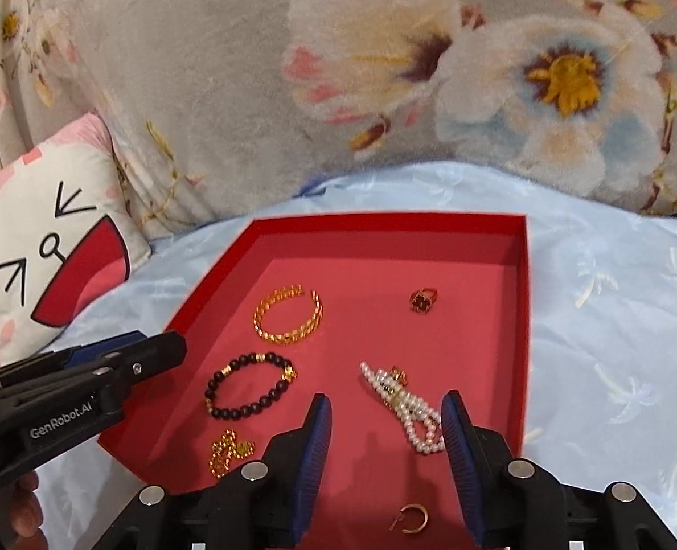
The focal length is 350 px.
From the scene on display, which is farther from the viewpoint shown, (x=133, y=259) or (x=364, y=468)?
(x=133, y=259)

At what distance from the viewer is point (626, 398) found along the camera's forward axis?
0.502ft

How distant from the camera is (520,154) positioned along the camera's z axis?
11.22 inches

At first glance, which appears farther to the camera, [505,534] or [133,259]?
[133,259]

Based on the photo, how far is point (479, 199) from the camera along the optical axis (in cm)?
29.4

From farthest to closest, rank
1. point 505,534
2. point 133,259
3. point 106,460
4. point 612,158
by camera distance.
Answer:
1. point 133,259
2. point 612,158
3. point 106,460
4. point 505,534

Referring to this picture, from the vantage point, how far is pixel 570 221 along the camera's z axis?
9.77 inches

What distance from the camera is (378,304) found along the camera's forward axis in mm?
265

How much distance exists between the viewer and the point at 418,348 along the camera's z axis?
0.737ft

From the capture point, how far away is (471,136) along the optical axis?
0.981ft

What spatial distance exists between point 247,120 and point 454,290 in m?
0.291

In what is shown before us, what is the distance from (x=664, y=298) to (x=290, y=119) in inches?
15.14

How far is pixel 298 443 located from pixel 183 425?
186 mm

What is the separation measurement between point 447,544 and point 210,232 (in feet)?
1.428

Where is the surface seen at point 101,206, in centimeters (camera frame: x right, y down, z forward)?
(-36.5, -11.4, 44.6)

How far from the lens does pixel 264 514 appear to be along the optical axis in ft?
0.205

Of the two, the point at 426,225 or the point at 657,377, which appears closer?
the point at 657,377

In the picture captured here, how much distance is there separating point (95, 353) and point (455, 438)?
7.26 inches

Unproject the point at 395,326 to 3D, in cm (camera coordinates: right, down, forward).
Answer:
(4.0, 3.6, 24.4)

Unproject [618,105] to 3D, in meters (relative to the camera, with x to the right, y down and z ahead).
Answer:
(0.227, -0.156, 0.204)

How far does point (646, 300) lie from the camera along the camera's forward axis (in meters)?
0.184

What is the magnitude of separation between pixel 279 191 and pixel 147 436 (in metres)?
0.319

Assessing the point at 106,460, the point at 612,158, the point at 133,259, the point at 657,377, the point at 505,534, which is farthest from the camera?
the point at 133,259
